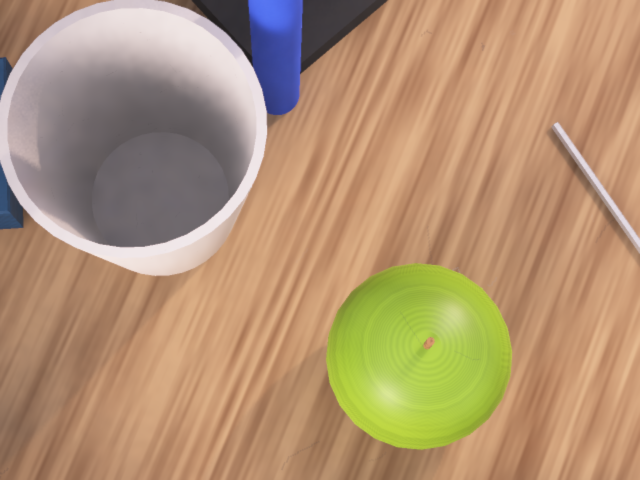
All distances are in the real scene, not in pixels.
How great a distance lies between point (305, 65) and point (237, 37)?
27 millimetres

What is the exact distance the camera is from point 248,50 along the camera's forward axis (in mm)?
490

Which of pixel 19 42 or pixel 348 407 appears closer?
pixel 348 407

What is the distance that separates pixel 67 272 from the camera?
1.588 feet

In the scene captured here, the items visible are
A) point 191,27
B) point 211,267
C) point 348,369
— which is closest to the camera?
point 191,27

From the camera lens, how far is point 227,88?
426 millimetres

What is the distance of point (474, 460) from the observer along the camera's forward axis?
1.556 feet

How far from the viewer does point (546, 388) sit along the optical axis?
48.0 centimetres

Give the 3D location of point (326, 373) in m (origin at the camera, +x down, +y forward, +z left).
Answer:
(0.047, 0.479, -0.002)

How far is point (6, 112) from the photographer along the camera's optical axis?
15.60 inches

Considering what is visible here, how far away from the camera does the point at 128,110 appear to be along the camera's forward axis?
469 millimetres

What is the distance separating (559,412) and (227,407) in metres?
0.116

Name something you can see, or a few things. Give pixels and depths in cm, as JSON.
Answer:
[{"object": "cup", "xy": [134, 133], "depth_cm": 48.7}]

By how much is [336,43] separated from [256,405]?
0.136 meters

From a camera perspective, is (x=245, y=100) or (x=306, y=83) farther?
(x=306, y=83)

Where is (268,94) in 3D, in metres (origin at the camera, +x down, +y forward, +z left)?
(-0.050, 0.475, 0.018)

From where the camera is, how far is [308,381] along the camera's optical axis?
47.8 centimetres

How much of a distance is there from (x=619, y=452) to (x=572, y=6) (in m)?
0.164
